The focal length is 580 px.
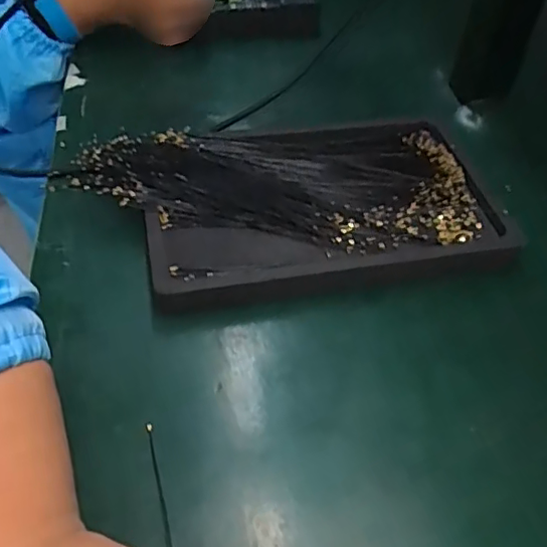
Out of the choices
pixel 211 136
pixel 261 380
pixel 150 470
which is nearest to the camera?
pixel 150 470

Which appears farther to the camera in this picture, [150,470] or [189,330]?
[189,330]

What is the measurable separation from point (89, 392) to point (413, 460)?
182 millimetres

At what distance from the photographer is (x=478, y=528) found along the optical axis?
0.928ft

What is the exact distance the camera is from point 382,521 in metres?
0.285

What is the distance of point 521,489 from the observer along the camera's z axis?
0.969ft

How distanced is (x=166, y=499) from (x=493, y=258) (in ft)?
0.825

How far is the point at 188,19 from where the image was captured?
623 mm

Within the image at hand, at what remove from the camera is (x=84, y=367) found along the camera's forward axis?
33.2cm

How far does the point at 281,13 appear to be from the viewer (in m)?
0.603

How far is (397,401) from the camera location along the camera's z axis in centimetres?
33.0

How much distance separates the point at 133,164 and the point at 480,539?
1.039 feet

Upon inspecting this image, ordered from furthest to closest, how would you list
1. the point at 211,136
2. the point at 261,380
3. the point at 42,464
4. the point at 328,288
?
the point at 211,136
the point at 328,288
the point at 261,380
the point at 42,464

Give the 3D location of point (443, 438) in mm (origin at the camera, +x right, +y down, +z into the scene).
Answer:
(93, 90, 315)

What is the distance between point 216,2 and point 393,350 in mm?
435

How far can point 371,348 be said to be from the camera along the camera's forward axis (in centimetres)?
35.1

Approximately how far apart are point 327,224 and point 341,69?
189 millimetres

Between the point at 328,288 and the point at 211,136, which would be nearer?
the point at 328,288

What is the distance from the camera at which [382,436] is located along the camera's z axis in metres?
0.316

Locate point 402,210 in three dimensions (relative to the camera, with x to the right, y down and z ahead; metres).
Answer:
(0.091, -0.044, 0.404)

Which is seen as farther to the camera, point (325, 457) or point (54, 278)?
point (54, 278)

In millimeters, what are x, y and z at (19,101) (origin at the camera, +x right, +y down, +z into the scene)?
(-243, -165, 552)

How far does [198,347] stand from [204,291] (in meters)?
0.034
